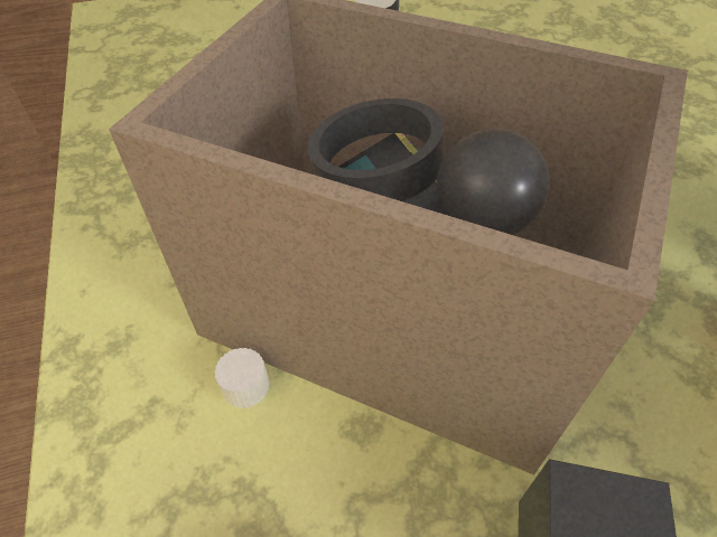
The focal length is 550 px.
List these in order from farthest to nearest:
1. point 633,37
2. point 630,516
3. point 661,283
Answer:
point 633,37, point 661,283, point 630,516

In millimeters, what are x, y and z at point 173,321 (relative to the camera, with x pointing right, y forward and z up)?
(-167, 499, -48)

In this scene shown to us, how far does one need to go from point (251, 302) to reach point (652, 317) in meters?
0.36

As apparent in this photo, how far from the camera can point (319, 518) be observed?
0.39 metres

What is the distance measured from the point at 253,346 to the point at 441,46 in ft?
0.90

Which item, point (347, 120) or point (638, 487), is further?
point (347, 120)

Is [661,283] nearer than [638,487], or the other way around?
[638,487]

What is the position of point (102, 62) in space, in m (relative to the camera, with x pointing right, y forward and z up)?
(-0.360, 0.779, 0.291)

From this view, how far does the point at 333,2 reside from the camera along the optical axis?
0.42 m

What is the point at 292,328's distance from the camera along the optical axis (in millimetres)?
403

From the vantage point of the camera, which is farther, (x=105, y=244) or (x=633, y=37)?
(x=633, y=37)

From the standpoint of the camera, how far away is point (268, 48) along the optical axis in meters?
0.42

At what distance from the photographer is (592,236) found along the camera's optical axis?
45.0cm

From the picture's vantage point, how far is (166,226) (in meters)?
0.37

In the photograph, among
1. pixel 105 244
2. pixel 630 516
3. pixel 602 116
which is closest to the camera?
pixel 630 516

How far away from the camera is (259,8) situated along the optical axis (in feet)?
1.35

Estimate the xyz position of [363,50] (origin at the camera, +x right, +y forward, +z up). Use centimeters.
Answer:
(0.4, 43.0, 16.9)

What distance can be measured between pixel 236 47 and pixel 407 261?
21.0 cm

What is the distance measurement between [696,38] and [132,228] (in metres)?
0.82

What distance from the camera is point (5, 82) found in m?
2.33

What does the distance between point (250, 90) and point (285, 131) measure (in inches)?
2.99

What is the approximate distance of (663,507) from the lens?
1.030 ft

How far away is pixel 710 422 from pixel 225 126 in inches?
17.24
